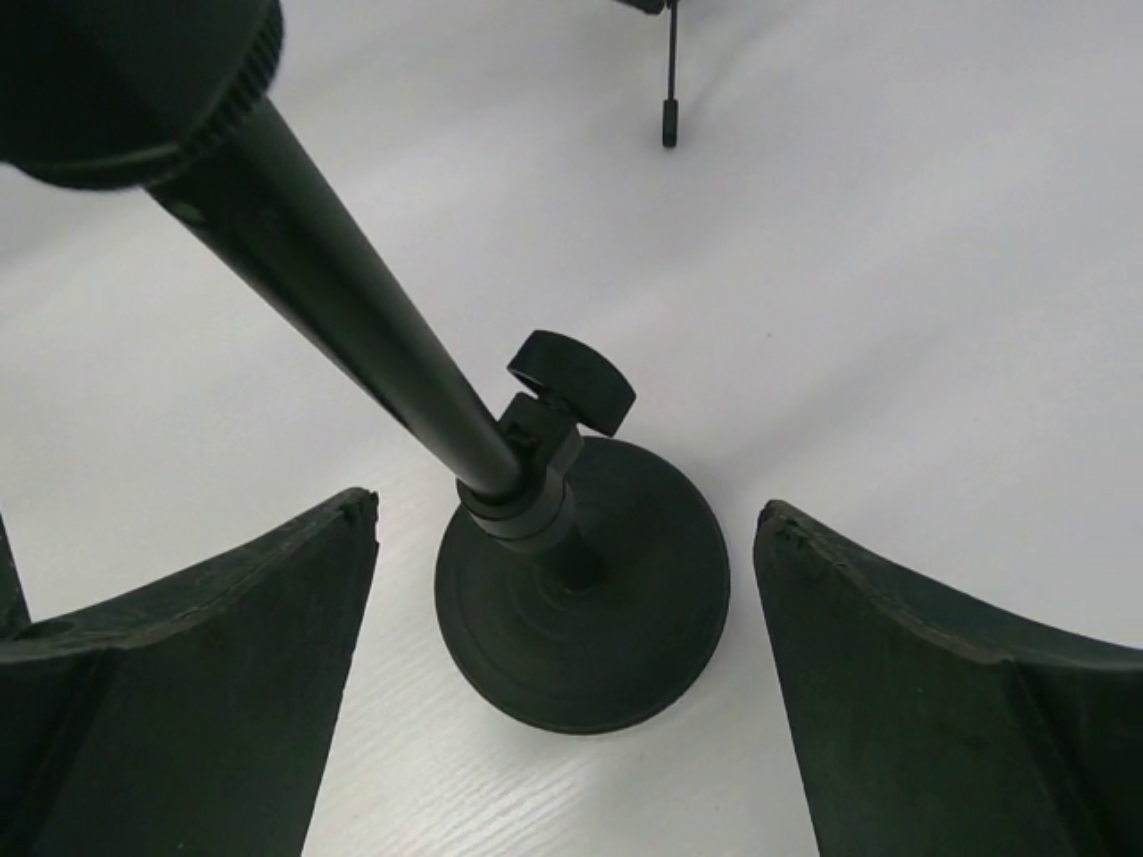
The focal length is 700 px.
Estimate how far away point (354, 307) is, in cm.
7.9
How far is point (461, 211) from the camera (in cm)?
35.5
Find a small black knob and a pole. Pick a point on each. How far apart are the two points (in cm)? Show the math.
Small black knob: pixel (574, 379), depth ≈ 15.4 cm
Pole: pixel (315, 281), depth ≈ 7.3 cm
Difference in the image plane ≈ 2.7 cm
Depth difference = 15.4 - 7.3 = 8.1 cm
Total distance = √(difference in the image plane² + depth difference²) = √(2.7² + 8.1²) = 8.5 cm
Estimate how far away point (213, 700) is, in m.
0.09
